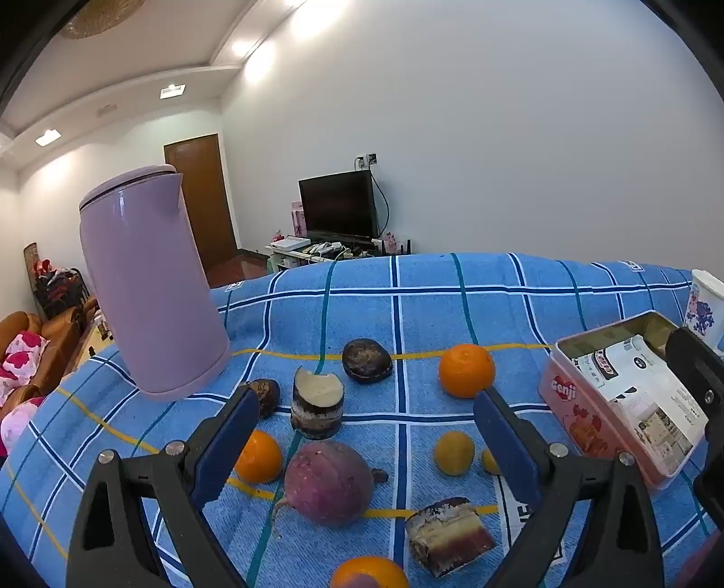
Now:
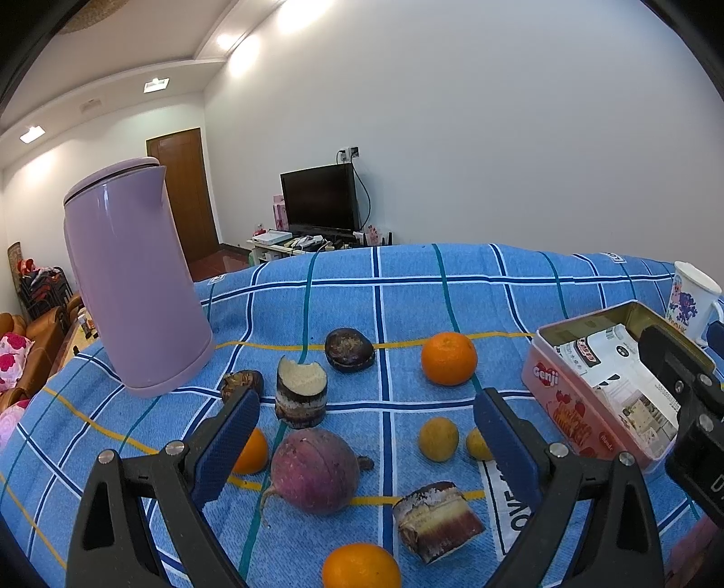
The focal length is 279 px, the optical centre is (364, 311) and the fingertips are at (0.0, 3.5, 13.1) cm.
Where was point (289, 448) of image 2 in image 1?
[303, 459]
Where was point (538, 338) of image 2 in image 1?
[556, 350]
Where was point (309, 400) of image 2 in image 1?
[325, 411]
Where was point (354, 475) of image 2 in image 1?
[368, 488]
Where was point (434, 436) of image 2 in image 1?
[449, 450]
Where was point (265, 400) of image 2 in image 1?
[281, 409]
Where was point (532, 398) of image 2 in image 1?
[549, 412]
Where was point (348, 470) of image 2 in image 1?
[362, 482]
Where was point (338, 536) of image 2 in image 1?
[349, 548]
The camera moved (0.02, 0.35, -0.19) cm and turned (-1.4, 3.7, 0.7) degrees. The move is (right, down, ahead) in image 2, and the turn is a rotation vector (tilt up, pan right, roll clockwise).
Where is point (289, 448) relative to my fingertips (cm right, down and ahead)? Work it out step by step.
Same point in image 1: (303, 459)
Lens distortion: too large to triangulate
Depth by eye ≈ 12.2 cm
Right of the camera ≈ -3.7 cm
Down from the camera ≈ 6.7 cm
From the fingertips = (right, down, depth) - fingertips = (-3.7, 6.7, 12.2) - (0.0, 3.5, 13.1) = (-3.7, 3.2, -0.9) cm
Between the fingers? no
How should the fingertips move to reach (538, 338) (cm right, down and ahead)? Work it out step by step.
Same point in image 1: (556, 350)
Lens distortion: too large to triangulate
Depth by eye ≈ 19.0 cm
Right of the camera ≈ 13.8 cm
Down from the camera ≈ 2.1 cm
From the fingertips = (right, down, depth) - fingertips = (13.8, 2.1, 19.0) - (0.0, 3.5, 13.1) = (13.8, -1.4, 5.9) cm
Between the fingers? no
